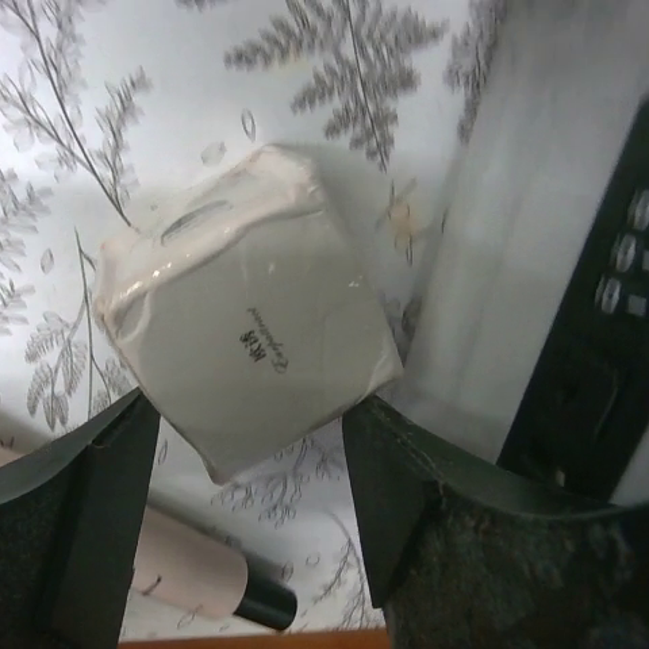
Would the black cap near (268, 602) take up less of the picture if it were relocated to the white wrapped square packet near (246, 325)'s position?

no

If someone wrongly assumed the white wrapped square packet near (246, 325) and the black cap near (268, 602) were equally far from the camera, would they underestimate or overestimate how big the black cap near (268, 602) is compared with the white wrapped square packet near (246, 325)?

underestimate

